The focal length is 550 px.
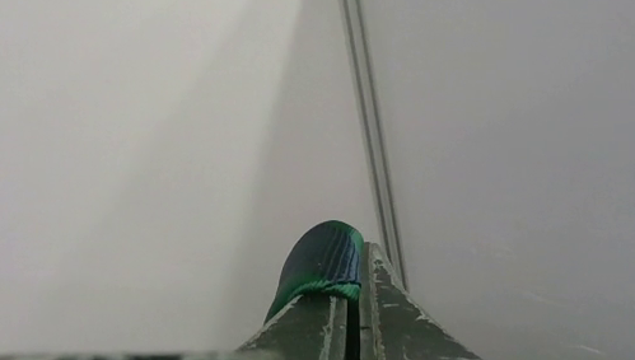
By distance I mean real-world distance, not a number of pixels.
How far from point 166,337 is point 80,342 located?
0.365 feet

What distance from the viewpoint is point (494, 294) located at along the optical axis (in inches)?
36.55

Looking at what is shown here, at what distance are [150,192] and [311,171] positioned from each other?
0.900ft

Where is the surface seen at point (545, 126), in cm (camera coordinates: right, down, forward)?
(32.6, -7.6, 76.1)

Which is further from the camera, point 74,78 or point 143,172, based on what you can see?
point 143,172

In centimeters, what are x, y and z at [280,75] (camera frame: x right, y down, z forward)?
(-5.3, -15.6, 83.1)

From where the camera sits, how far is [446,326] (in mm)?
1033

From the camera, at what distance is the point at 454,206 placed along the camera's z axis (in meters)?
0.923

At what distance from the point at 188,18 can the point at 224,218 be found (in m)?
0.272

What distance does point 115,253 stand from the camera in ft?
2.253

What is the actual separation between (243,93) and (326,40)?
0.183m

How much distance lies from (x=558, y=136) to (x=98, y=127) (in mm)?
600

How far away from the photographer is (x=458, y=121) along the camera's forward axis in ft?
2.820

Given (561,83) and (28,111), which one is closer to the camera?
(28,111)

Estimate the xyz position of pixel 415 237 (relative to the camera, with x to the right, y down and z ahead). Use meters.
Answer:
(0.183, 0.106, 1.012)

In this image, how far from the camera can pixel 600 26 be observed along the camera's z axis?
0.665 m

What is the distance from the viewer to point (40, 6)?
0.600 meters

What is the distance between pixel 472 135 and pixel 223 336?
19.06 inches

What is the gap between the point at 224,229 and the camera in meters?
0.793

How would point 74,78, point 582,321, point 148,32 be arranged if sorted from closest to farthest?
point 74,78 < point 148,32 < point 582,321

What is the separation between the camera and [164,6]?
27.33 inches

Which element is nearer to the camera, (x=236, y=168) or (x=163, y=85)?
(x=163, y=85)

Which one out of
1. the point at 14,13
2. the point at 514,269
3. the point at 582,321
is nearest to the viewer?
the point at 14,13
